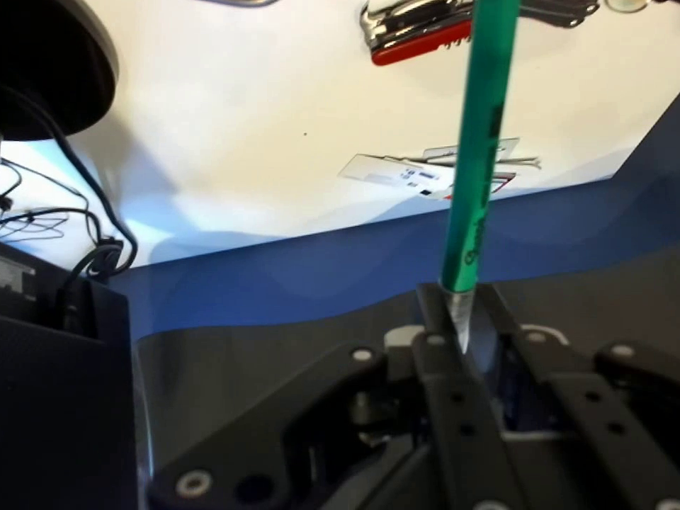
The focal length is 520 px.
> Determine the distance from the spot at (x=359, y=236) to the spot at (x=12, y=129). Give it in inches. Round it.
Just about 18 inches.
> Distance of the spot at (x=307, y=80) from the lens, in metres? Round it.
0.42 metres, roughly.
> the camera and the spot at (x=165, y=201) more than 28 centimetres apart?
yes
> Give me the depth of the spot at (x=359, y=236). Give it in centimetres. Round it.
Around 77 centimetres.
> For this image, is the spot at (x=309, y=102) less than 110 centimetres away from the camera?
yes
